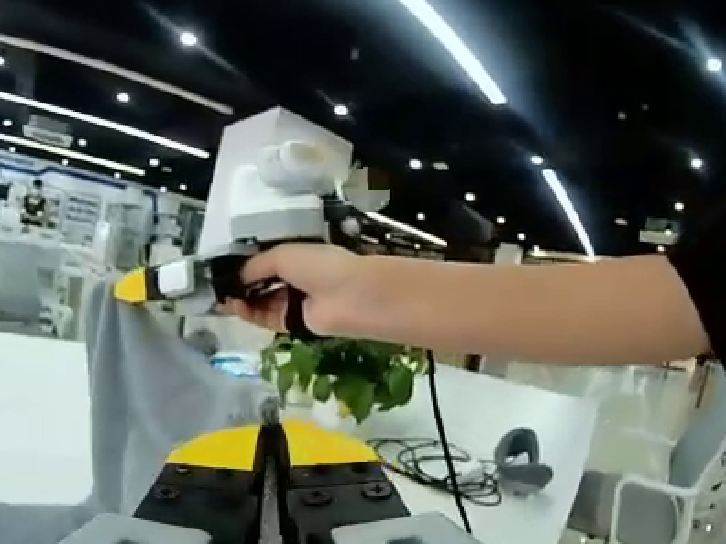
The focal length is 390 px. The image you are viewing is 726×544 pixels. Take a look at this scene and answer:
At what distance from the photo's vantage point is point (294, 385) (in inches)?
35.40

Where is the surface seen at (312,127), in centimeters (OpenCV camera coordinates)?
(-50.8, -155.1, 394.9)

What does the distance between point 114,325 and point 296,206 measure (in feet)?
0.587

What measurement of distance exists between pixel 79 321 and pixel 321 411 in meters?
2.323

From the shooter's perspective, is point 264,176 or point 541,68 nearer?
point 264,176

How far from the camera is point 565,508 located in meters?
0.572

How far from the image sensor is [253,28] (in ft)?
8.630

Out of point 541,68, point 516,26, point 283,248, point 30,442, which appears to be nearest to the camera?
point 283,248

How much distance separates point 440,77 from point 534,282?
3433 mm

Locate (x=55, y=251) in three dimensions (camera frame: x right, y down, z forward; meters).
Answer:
(-2.026, -0.107, 2.001)

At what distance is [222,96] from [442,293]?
4292 mm

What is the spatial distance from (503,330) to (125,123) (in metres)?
5.506

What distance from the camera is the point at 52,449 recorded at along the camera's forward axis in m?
0.396

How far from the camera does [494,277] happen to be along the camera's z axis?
0.216 m

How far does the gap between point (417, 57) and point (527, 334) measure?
10.710ft

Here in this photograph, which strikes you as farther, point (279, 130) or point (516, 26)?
point (279, 130)

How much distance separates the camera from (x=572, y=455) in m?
0.854

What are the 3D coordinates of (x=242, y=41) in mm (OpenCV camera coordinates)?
(-956, -1987, 2797)

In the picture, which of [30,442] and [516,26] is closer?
[30,442]

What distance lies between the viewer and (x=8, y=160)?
3.568 meters

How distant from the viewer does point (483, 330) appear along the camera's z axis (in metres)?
0.212

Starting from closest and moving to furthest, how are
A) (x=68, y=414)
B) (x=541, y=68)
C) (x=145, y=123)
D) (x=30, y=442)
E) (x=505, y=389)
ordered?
(x=30, y=442), (x=68, y=414), (x=505, y=389), (x=541, y=68), (x=145, y=123)

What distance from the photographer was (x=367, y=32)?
264.2 cm
